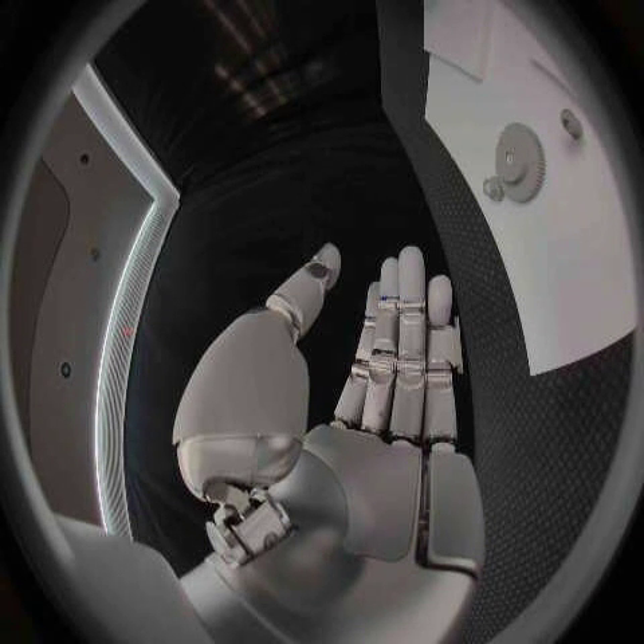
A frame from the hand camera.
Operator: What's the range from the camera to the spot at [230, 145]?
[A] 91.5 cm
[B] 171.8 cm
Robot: [A] 91.5 cm
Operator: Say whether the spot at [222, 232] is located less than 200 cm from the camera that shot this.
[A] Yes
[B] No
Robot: [A] Yes
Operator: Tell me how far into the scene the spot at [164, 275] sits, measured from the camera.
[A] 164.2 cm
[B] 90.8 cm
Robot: [B] 90.8 cm
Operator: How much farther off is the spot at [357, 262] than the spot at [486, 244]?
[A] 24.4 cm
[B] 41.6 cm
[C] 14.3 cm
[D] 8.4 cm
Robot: [B] 41.6 cm
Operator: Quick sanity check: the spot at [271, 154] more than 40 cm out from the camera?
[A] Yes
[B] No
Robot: [A] Yes
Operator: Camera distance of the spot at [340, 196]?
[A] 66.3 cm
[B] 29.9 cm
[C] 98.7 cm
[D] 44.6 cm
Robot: [A] 66.3 cm
